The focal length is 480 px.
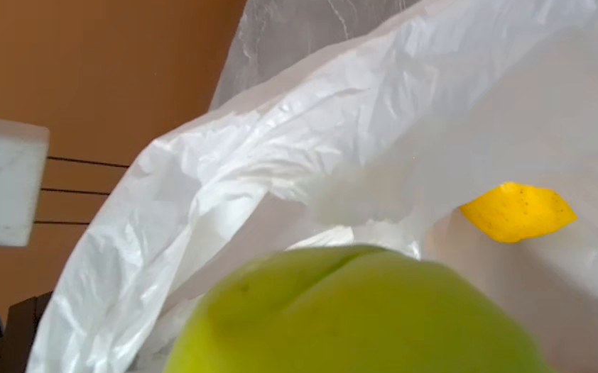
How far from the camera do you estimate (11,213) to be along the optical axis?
14.6 cm

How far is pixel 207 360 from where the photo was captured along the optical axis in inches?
2.91

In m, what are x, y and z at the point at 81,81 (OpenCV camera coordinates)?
(-0.230, -0.109, 0.541)

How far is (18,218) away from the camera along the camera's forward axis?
0.147m

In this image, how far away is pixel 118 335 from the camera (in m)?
0.149

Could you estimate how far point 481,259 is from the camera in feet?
0.988

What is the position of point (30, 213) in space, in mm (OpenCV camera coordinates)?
(-74, 6, 149)

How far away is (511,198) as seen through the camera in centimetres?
24.4

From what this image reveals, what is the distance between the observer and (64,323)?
0.143 m

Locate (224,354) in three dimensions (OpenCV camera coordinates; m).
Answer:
(-0.010, 0.021, 0.073)

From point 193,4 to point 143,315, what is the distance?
0.482 meters

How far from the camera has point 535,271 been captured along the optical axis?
272mm

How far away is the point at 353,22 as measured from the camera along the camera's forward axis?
40.7 cm
